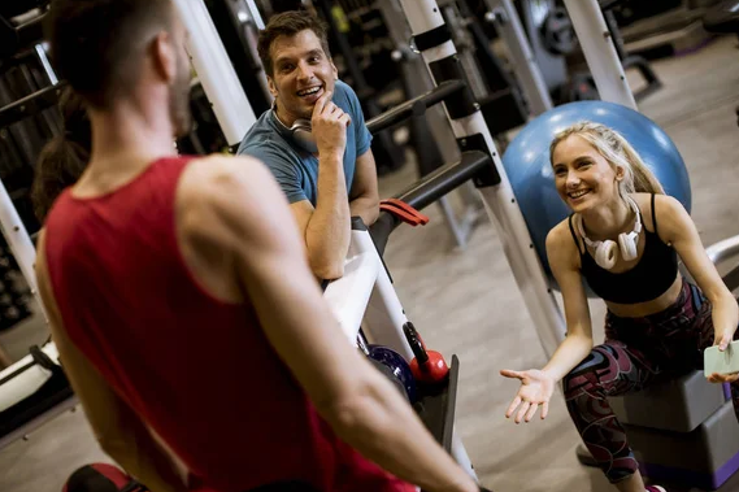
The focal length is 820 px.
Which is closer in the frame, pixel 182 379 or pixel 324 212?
pixel 182 379

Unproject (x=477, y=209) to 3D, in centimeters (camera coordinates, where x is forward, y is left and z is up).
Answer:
(543, -71, 24)

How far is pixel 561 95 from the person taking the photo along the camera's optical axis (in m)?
6.13

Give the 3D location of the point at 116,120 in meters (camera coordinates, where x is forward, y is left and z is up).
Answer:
(0.93, 0.29, 0.14)

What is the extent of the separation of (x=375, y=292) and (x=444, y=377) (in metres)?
0.32

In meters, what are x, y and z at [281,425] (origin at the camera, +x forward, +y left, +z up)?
(1.01, 0.11, -0.22)

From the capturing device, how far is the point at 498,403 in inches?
123

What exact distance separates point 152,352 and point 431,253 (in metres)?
4.31

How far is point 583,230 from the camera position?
217 cm

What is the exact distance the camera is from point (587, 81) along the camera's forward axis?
19.9 ft

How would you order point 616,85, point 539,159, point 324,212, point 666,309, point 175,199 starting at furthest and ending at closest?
point 616,85 → point 539,159 → point 666,309 → point 324,212 → point 175,199

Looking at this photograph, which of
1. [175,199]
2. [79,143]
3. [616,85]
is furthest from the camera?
[616,85]

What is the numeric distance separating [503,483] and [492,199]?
92 cm

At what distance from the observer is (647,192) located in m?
2.18

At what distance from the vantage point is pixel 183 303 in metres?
0.90

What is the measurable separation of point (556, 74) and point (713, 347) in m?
4.70

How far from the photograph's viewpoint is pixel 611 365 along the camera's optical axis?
211 cm

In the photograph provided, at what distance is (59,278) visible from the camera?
0.93m

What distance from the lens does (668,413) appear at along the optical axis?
2.20m

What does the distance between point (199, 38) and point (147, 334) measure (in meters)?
1.65

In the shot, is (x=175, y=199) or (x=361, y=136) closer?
(x=175, y=199)

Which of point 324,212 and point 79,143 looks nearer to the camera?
point 79,143

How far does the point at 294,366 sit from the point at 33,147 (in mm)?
7540
